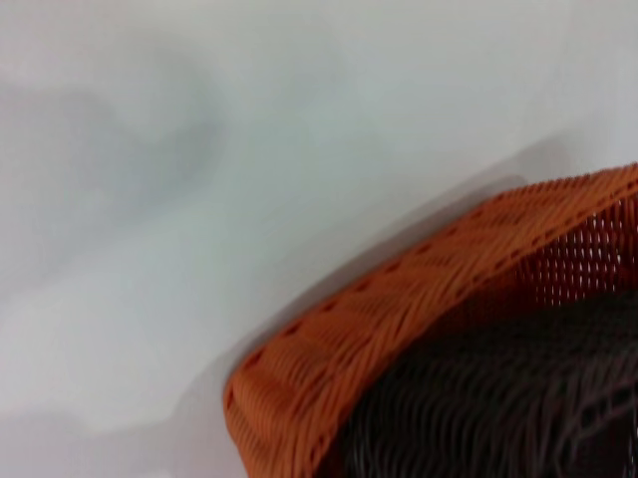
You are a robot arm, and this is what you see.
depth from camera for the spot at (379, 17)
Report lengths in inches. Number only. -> 11.7
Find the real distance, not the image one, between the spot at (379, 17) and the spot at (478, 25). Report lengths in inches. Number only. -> 3.0
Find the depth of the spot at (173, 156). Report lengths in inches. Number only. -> 9.8
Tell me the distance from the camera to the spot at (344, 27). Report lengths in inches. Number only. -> 11.2
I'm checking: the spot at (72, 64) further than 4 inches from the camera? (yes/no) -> Yes.
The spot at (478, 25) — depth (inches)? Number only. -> 13.5
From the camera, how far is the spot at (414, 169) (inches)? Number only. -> 13.5
